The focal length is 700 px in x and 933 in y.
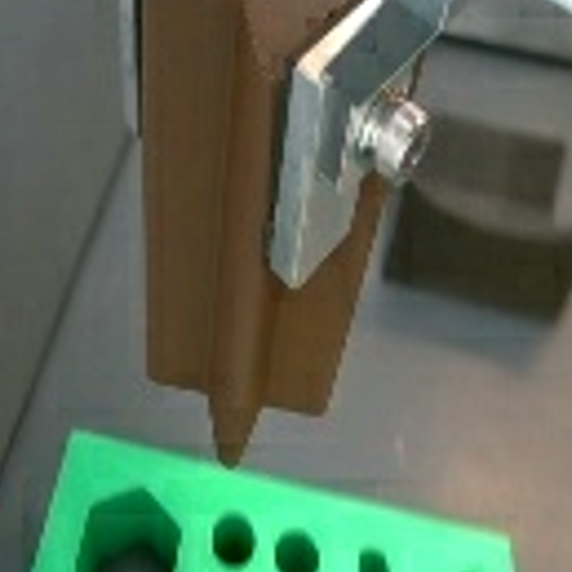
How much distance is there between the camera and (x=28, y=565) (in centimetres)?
37.1

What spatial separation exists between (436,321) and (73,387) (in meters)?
0.246

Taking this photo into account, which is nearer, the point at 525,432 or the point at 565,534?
the point at 565,534

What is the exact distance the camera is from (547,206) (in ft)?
1.785

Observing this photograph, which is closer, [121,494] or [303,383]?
[303,383]

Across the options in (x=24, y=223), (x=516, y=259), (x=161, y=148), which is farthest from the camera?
(x=516, y=259)

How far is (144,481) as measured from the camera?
35.2 centimetres

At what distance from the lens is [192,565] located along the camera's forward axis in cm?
33.3

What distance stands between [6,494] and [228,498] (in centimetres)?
14.0

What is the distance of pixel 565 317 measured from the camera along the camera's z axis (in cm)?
50.6

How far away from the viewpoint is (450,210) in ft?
1.502

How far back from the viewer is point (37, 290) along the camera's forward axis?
0.438m

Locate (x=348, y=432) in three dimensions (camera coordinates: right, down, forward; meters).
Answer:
(0.037, 0.068, 0.439)

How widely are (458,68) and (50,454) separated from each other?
427 mm

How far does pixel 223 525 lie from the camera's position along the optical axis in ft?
1.156

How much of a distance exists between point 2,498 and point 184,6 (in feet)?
1.078

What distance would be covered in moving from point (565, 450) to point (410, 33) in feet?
1.260

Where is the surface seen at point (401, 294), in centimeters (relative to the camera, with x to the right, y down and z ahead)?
(7.8, 0.5, 49.9)

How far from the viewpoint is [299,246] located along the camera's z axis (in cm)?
13.3

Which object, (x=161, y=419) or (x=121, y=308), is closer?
(x=161, y=419)

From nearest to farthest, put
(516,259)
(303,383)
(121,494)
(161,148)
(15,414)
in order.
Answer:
(161,148)
(303,383)
(121,494)
(15,414)
(516,259)

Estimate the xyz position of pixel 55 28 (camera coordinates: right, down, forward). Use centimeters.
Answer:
(-16.9, -14.2, 49.4)

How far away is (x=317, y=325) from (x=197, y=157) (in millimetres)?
48
